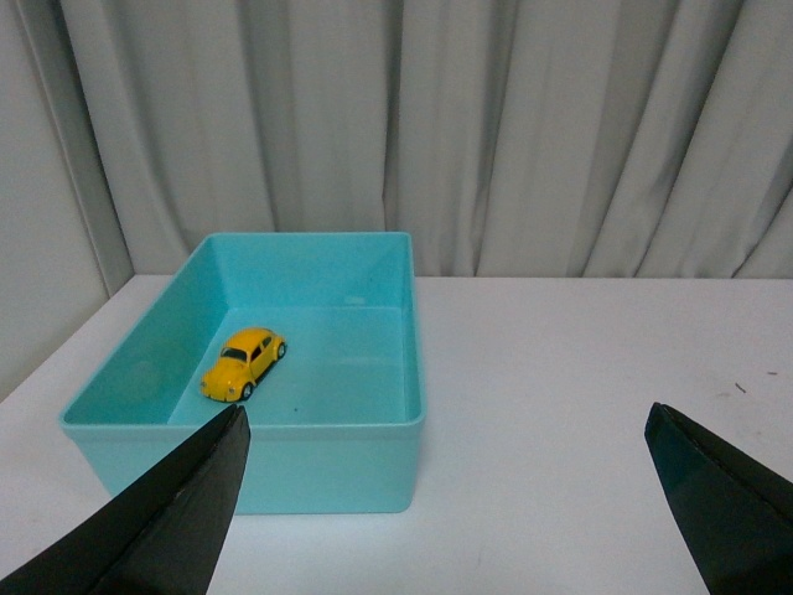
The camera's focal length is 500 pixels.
Which is closer to your fingertips, the yellow beetle toy at pixel (x=244, y=362) or the turquoise bin at pixel (x=373, y=460)?
Answer:
turquoise bin
